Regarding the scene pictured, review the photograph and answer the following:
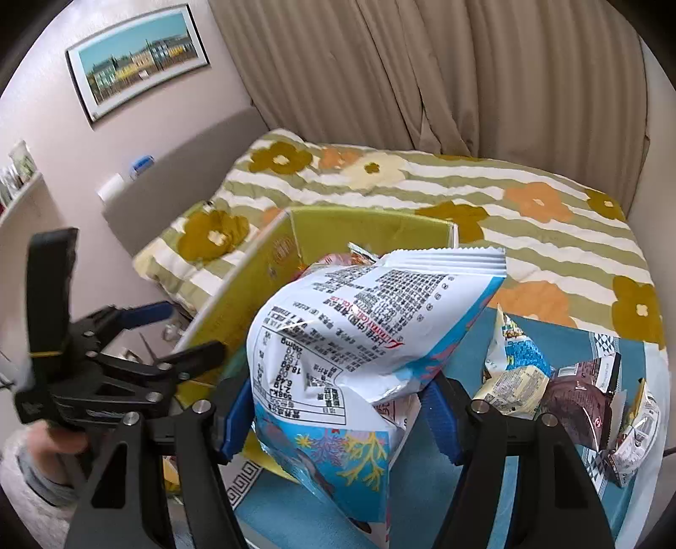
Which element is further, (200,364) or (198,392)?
(198,392)

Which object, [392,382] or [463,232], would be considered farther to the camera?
[463,232]

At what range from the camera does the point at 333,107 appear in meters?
1.159

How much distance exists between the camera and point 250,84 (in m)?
1.091

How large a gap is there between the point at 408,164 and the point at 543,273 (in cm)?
69.8

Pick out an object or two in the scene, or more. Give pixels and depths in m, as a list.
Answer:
- tabletop [426, 498]: 0.199 m
- white bag [358, 338]: 0.080 m

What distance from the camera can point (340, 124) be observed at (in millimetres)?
1243

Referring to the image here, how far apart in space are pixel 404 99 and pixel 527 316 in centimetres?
104.8

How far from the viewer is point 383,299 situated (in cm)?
8.2

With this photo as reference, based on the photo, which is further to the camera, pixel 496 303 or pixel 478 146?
pixel 478 146

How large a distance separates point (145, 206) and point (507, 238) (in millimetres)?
1365

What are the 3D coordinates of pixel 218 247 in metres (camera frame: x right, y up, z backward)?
(-0.429, 0.148, -0.852)

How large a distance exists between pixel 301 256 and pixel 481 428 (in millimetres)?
383

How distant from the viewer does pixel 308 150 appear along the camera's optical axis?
1150mm

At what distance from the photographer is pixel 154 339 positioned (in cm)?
102.7

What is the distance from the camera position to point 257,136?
1246 mm

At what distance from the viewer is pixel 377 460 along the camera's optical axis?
0.070 m

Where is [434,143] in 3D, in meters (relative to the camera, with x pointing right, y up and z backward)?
(0.462, 0.698, -1.043)
